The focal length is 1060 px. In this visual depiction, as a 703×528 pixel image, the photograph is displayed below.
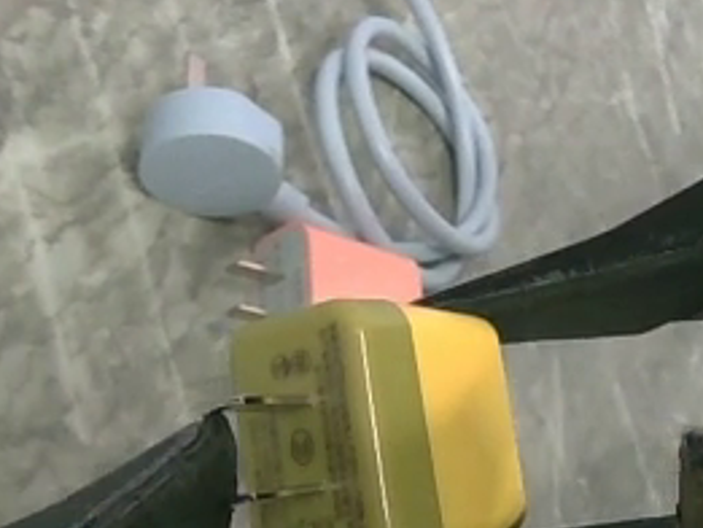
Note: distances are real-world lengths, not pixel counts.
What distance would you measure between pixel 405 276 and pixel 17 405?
0.373ft

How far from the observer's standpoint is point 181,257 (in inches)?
11.41

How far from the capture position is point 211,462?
142 millimetres

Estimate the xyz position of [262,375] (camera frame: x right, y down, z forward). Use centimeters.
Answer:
(-1.3, 1.7, 15.9)

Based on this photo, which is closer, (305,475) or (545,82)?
(305,475)

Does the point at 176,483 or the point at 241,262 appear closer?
the point at 176,483

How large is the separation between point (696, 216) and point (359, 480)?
2.82 inches

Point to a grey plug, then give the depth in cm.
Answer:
(208,162), 27.8 cm

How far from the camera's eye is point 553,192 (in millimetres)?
434

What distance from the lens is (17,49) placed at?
0.28 m

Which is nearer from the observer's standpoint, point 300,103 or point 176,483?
point 176,483

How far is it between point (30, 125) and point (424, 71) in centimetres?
16.3

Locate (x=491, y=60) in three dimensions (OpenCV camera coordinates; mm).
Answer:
(59, -84, 438)

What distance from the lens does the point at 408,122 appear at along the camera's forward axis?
1.256 ft

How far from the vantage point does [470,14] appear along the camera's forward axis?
439 millimetres

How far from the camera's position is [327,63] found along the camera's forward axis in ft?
1.10

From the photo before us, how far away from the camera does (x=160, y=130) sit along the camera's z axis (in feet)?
0.90
